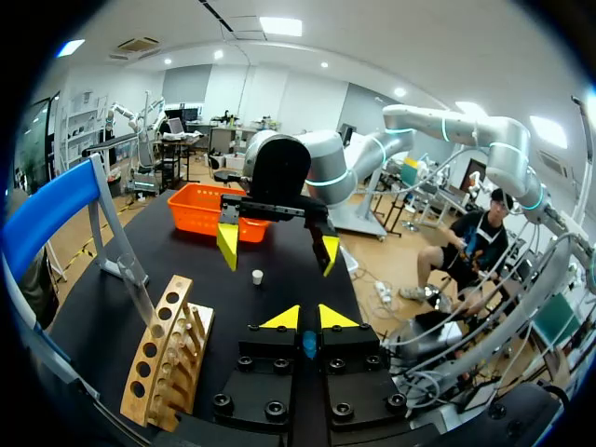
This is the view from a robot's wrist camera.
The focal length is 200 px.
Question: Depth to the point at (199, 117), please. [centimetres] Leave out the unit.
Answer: 404.8

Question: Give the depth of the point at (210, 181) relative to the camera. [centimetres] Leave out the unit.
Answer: 273.2

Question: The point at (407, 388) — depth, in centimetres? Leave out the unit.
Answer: 73.1

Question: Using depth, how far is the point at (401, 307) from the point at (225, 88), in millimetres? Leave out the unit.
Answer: 5702

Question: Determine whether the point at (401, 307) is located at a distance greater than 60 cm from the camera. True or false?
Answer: true

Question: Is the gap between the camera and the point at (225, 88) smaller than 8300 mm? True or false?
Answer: true

